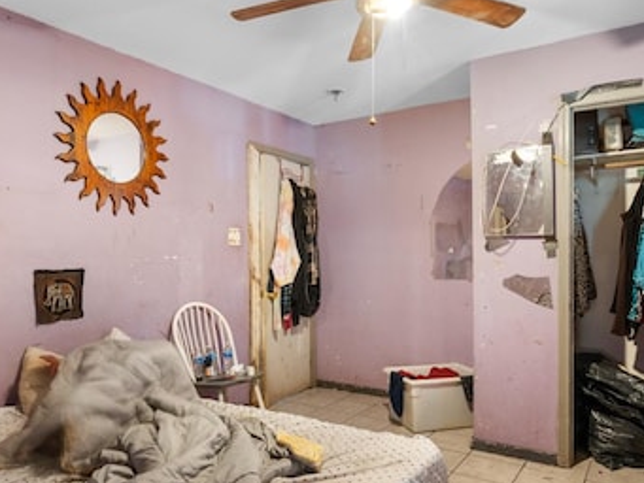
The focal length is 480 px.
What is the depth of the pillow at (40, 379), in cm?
218.8
